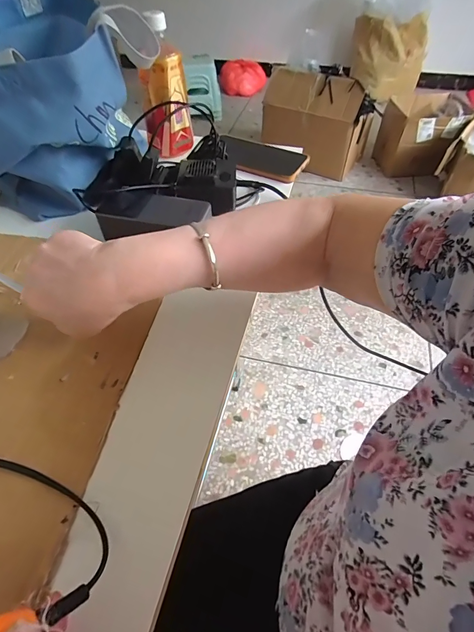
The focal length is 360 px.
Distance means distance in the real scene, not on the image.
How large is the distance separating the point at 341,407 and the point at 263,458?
0.987 feet

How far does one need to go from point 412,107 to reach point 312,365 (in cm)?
173.4

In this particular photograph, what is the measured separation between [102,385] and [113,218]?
0.199 metres

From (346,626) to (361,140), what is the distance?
2118 mm

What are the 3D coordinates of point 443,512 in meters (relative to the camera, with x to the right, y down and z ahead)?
(0.100, 0.094, 0.178)

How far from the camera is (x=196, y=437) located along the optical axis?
0.397 meters

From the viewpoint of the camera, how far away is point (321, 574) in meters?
0.271

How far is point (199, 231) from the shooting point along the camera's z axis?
28.8 centimetres

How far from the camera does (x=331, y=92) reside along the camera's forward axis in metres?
1.796

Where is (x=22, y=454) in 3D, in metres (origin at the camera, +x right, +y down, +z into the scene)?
(-0.168, 0.107, 0.279)

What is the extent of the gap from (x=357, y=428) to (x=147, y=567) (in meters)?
0.915

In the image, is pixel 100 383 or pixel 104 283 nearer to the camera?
pixel 104 283

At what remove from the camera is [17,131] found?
37.5 cm

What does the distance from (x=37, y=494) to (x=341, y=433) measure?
979 mm

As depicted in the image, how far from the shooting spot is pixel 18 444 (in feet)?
0.931

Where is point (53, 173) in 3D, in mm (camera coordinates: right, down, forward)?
(-231, -180, 435)

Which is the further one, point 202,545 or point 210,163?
point 202,545

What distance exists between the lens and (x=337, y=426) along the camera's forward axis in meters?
1.111

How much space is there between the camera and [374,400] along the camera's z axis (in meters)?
1.161

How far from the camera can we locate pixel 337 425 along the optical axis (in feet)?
3.650

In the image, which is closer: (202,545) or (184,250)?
(184,250)

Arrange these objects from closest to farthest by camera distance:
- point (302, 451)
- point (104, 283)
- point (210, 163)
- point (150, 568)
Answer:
1. point (104, 283)
2. point (150, 568)
3. point (210, 163)
4. point (302, 451)

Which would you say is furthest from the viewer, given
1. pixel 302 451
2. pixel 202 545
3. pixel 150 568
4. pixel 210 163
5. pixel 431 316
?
pixel 302 451
